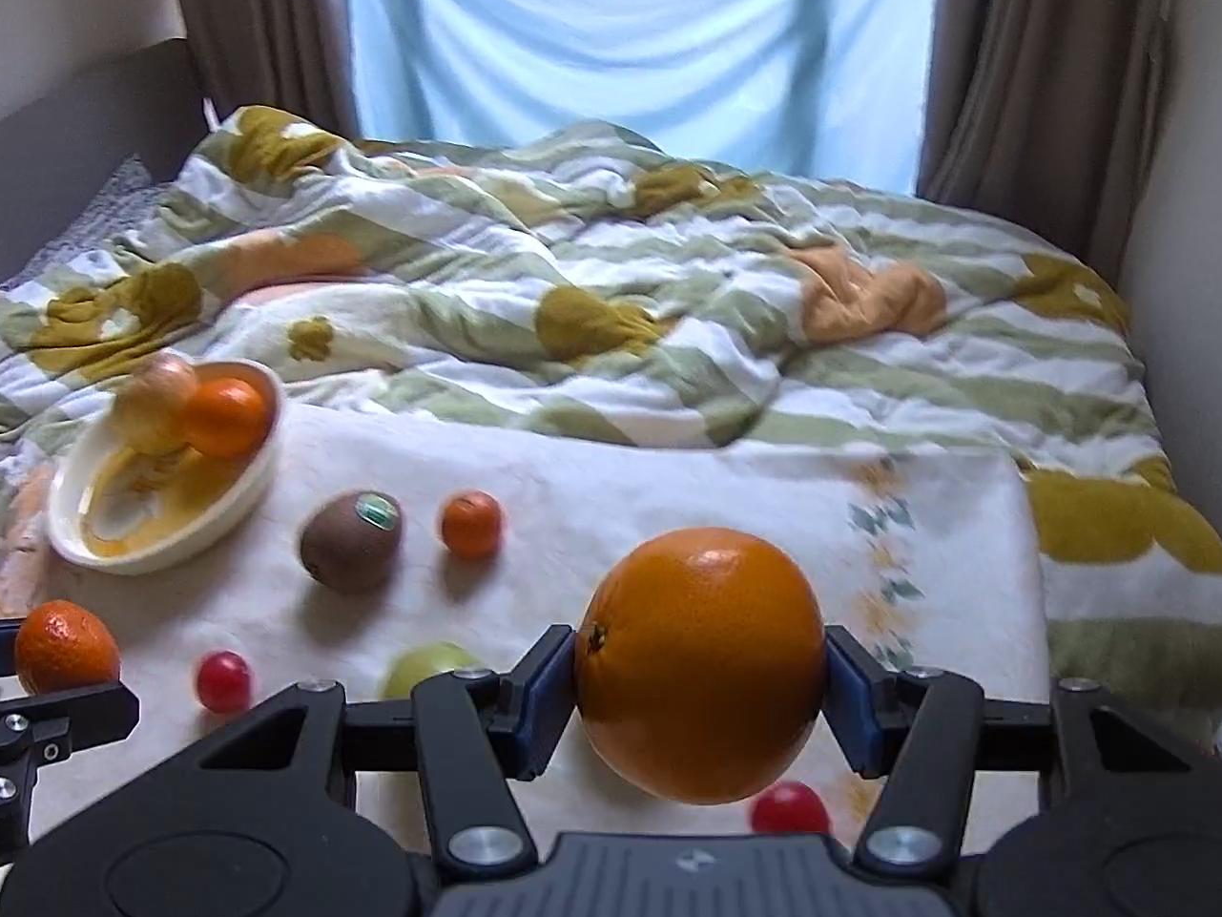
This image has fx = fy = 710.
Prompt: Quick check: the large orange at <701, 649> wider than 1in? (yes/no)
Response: Yes.

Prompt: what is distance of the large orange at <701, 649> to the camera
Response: 4.4in.

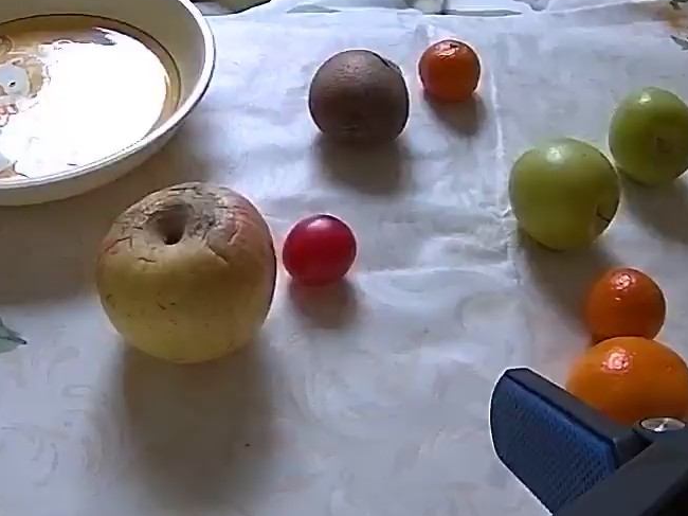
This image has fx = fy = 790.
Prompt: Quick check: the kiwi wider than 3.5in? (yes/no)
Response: No.

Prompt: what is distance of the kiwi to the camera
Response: 15.2in.

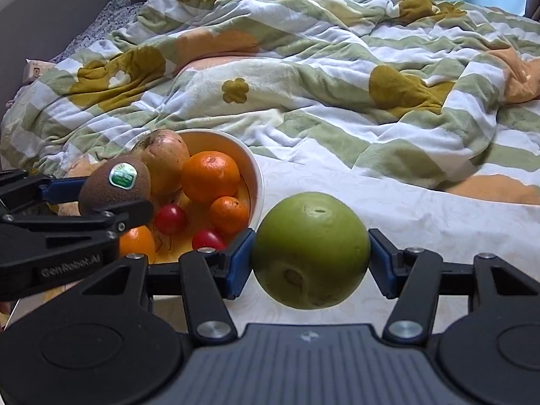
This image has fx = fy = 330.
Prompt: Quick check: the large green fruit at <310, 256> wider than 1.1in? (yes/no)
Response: Yes.

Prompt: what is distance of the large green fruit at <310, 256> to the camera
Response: 4.1in.

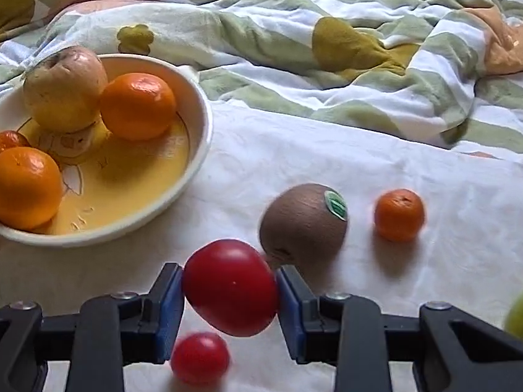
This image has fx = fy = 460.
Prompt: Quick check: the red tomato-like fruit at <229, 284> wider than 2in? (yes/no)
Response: No.

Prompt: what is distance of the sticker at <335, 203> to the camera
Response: 10.7in.

